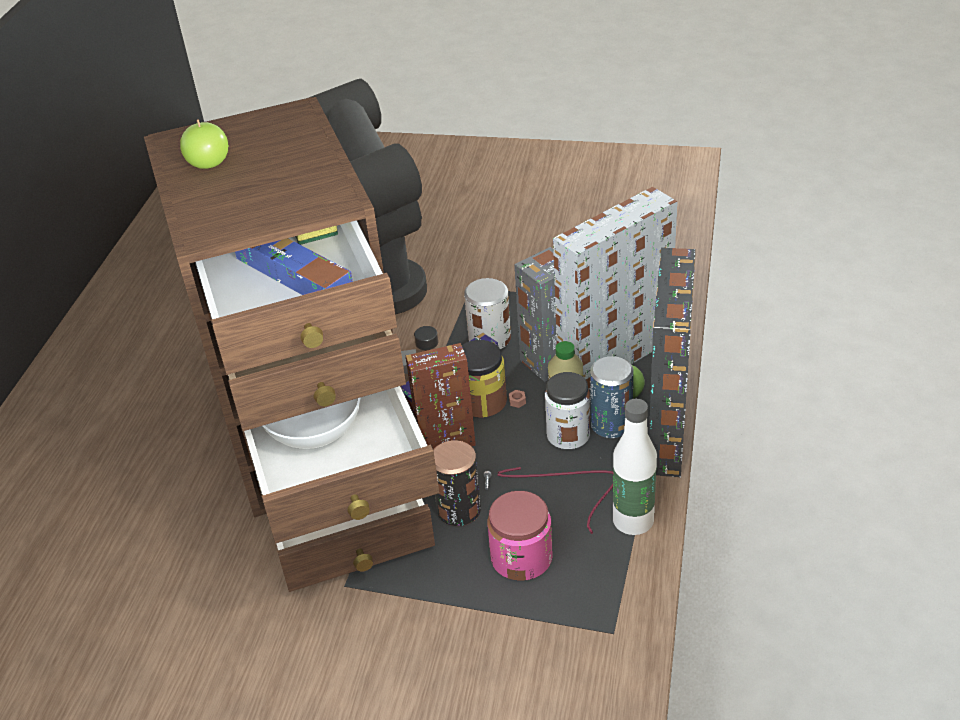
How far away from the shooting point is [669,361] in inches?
64.74

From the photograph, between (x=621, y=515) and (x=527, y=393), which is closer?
(x=621, y=515)

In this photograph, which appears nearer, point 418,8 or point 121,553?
point 121,553

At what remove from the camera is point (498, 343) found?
6.655 ft

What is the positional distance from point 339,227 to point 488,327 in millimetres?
424

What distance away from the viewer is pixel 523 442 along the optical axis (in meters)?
1.87

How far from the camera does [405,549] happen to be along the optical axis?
169.5 cm

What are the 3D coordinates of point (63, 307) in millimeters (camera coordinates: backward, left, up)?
(-2194, 773, 97)

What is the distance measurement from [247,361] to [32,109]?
894 mm

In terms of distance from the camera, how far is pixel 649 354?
2009 millimetres

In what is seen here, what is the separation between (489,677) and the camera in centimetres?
155.9

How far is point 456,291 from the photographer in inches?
85.69

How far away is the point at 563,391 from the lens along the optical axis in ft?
5.88

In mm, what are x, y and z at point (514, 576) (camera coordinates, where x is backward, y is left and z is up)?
(-1661, -48, -304)

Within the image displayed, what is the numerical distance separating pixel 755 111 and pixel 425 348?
2.44 meters

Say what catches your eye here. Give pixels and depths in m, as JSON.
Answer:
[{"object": "box", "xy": [441, 395], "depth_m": 1.787}, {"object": "jar", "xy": [520, 535], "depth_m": 1.606}]

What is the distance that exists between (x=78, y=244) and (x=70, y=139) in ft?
0.64
